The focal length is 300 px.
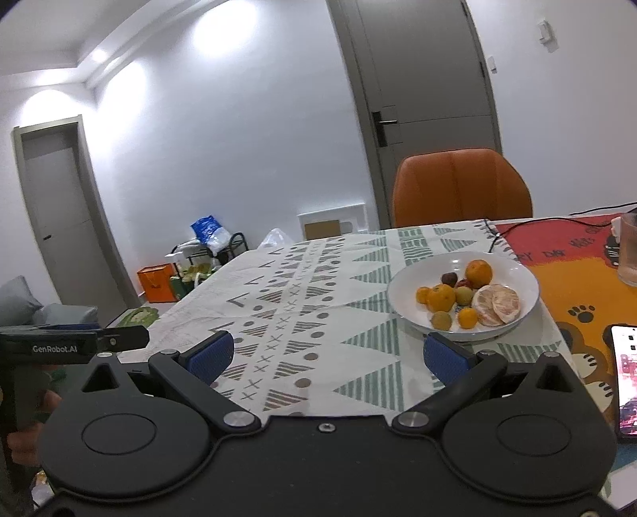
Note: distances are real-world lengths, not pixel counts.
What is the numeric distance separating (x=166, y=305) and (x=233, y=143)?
5.131 feet

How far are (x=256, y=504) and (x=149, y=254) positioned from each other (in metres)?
3.002

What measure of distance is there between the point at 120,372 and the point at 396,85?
6.359ft

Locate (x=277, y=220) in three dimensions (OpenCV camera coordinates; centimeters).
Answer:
(-35.6, -30.0, 210.2)

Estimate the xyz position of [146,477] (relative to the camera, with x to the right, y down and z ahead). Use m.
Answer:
(-0.031, 0.037, 0.034)

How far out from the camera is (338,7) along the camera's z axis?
4.572 ft

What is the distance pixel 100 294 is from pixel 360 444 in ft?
10.172

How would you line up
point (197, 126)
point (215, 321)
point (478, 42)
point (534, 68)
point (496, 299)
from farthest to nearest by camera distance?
point (197, 126), point (478, 42), point (534, 68), point (215, 321), point (496, 299)

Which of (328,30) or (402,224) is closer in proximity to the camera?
(402,224)

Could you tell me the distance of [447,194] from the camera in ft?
2.955

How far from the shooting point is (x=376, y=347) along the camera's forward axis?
34.8 cm

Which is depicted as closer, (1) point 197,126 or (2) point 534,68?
(2) point 534,68

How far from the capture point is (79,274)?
6.612 feet

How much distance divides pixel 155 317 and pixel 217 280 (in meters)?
2.050

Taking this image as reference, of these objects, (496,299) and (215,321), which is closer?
(496,299)

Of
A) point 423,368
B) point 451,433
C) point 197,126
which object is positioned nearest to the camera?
point 451,433

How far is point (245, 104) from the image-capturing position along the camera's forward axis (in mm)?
1798

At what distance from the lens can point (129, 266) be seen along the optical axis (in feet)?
8.241

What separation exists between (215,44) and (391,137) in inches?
57.85

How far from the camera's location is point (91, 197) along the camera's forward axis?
2116 mm

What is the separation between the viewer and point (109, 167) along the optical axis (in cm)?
223.0

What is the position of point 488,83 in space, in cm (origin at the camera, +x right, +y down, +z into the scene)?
(100.5, -111.7, 140.3)

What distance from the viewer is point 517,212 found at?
2.647ft
